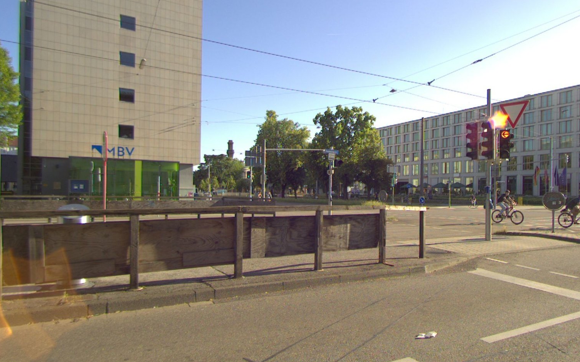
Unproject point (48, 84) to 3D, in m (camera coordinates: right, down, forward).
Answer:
(-20.69, -7.96, 34.43)

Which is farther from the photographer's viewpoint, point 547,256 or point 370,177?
point 370,177

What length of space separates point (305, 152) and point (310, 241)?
222 ft

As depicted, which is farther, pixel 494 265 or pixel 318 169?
pixel 318 169

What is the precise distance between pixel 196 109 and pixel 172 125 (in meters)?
2.96

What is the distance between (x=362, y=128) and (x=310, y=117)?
9.54 m

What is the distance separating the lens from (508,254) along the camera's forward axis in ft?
27.7

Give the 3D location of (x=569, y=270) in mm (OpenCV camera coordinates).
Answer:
(5362, 1645, 6902)

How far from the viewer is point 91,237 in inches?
197

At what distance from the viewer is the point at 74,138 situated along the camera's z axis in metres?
35.2

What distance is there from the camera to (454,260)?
776 cm

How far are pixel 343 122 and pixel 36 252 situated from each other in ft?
213

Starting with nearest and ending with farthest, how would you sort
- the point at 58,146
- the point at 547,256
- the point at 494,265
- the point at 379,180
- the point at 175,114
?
the point at 494,265
the point at 547,256
the point at 58,146
the point at 175,114
the point at 379,180

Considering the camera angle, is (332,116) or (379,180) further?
(332,116)

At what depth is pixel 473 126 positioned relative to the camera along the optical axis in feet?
36.2

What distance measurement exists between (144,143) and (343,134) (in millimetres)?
40159

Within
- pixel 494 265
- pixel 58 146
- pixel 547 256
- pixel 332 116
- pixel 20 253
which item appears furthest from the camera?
pixel 332 116

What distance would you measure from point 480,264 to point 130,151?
3546 cm

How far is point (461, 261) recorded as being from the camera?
764 centimetres

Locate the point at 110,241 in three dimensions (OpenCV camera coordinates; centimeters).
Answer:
(-233, 76, 510)

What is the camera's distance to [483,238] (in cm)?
1061

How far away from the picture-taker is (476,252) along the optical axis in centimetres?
858

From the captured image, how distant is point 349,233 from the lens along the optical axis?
682cm
